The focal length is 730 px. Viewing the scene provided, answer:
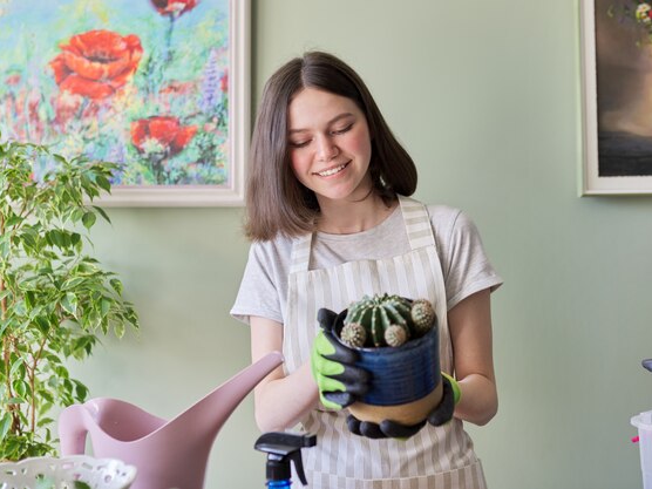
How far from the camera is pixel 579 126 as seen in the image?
1.49 m

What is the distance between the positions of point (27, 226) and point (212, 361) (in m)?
0.46

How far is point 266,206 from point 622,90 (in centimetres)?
80

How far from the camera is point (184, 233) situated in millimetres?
1556

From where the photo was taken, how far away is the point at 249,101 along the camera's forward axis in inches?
60.7

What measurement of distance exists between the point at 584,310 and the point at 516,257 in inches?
6.9

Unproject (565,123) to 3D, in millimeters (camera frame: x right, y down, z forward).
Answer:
(495, -249, 1513)

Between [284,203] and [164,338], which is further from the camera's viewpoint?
[164,338]

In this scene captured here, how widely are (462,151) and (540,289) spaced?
0.32m

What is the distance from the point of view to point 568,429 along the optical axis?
150 centimetres

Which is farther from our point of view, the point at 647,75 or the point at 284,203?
the point at 647,75

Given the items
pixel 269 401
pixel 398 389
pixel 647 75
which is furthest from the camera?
pixel 647 75

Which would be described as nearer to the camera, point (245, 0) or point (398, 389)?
point (398, 389)

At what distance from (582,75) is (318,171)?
2.25 ft

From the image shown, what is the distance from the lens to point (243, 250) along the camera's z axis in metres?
1.55

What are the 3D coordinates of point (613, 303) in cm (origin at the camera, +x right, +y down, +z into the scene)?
(59, 12, 150)

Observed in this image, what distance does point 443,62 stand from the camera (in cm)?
153

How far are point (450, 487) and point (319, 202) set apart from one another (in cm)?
51

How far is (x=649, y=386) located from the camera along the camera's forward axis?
58.7 inches

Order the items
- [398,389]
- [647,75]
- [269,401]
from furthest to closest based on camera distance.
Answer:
[647,75] > [269,401] > [398,389]

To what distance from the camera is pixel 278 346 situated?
3.92 ft

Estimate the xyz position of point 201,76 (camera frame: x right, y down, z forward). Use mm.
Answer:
(-264, -354, 1552)

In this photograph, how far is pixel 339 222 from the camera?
1251mm
